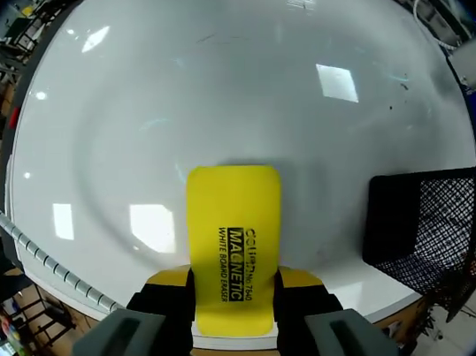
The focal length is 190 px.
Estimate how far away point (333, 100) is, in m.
0.121
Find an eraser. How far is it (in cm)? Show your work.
Pixel: (234, 223)
Endpoints: (189, 251), (279, 251)
Size in pixels = 279 - 189 = 90 px
Actual size ≈ 4.5 cm
Distance from the camera = focal length · actual size / size in pixels = 190 · 4.5 / 90 = 9.5 cm
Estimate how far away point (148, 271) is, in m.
0.122
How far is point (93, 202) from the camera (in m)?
0.124
